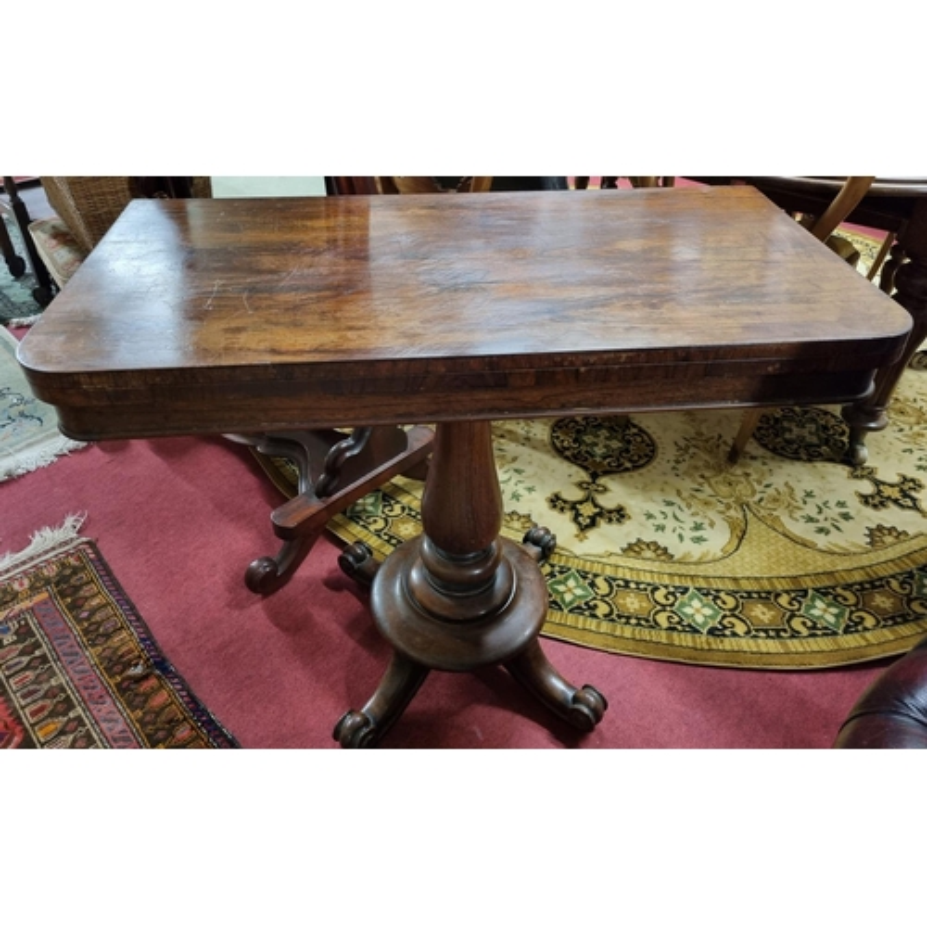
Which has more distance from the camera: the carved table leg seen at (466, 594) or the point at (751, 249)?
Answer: The carved table leg seen at (466, 594)
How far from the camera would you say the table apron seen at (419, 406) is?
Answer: 1.06 meters
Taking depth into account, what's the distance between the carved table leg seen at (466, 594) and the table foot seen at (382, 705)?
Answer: 0.22 meters
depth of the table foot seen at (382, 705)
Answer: 1.47 meters
